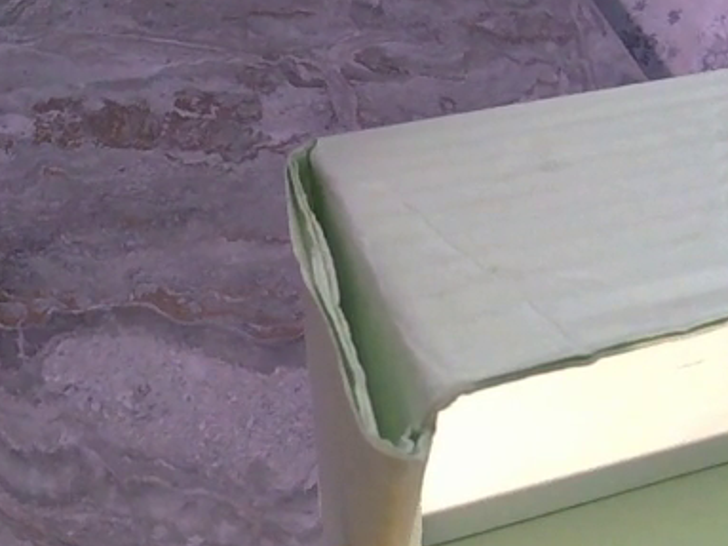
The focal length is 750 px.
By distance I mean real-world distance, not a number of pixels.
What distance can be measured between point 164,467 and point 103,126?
166 millimetres

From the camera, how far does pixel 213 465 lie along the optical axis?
32.0cm

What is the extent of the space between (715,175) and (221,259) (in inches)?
11.88

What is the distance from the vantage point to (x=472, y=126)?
0.08 m

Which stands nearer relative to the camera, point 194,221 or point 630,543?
point 630,543

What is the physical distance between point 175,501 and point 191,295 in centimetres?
9.5

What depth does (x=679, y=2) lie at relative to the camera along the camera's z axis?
0.69 meters

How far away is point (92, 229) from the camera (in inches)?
13.28

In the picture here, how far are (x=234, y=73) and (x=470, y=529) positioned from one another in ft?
1.07

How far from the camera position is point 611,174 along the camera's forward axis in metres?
0.08

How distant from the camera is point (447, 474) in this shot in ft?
0.46

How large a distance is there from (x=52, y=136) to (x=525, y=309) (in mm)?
327

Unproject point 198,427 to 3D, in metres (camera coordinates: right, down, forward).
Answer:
(-0.073, 0.068, 0.324)

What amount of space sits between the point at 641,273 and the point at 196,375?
0.28 metres

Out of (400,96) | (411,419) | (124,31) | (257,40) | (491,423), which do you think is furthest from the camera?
(400,96)

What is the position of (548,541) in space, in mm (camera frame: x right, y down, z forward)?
(38, 55, 150)

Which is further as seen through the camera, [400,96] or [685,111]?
[400,96]

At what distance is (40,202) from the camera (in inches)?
12.99

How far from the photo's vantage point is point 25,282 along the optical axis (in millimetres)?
312

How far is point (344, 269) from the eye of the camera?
0.07 metres

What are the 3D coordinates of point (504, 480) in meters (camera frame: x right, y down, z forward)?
(0.028, 0.041, 0.144)

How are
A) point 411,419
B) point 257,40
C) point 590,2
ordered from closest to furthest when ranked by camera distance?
point 411,419 < point 257,40 < point 590,2

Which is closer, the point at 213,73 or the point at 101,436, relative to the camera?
the point at 101,436
